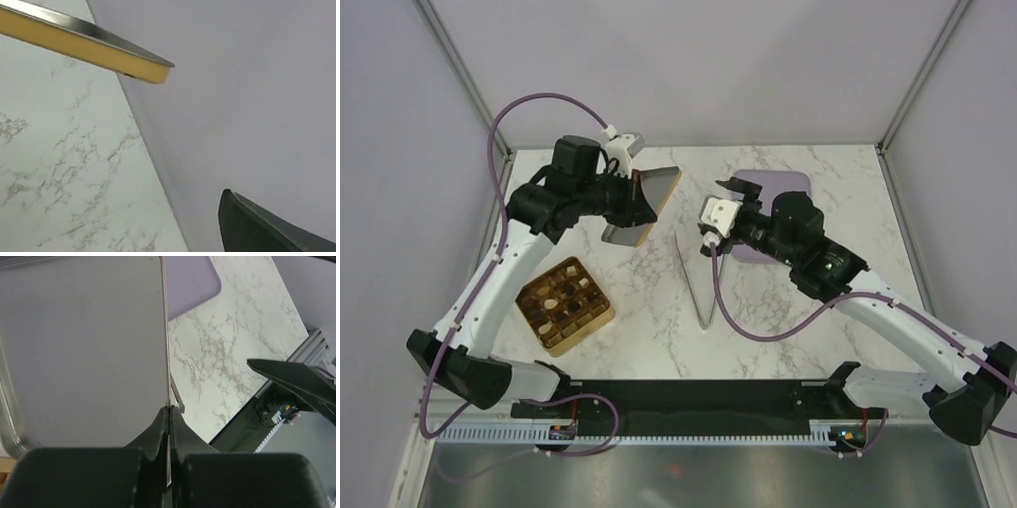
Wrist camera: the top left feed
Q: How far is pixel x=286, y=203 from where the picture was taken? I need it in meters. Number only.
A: 0.614
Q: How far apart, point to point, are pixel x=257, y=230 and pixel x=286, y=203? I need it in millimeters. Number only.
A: 523
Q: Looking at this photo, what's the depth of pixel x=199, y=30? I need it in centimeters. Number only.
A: 65.4
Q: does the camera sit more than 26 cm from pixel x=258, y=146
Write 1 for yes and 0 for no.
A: 1
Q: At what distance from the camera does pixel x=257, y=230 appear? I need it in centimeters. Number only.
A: 11.7
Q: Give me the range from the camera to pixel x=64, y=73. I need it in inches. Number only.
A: 24.7
